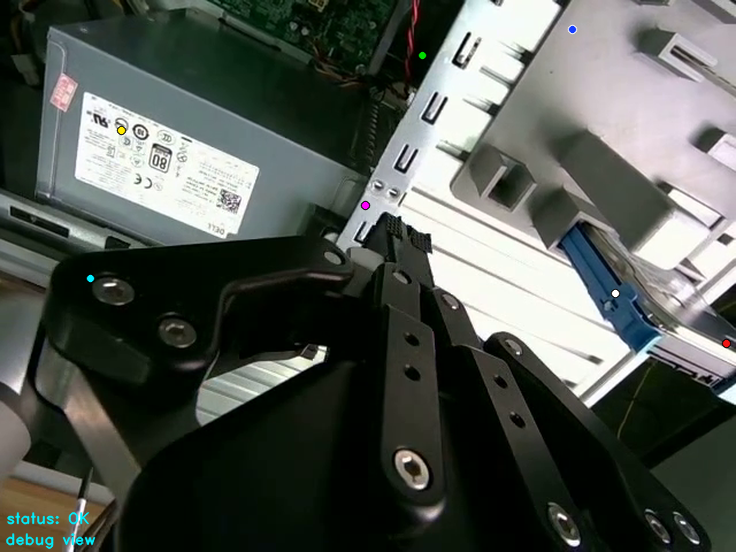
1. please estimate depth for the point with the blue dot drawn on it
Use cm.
29.7
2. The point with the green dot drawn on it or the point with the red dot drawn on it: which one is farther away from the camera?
point with the red dot drawn on it
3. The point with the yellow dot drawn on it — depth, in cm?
19.5
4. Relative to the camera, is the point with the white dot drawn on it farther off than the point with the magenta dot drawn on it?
yes
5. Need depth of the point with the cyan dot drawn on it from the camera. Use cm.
7.3
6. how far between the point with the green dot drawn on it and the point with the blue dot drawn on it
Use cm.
18.7
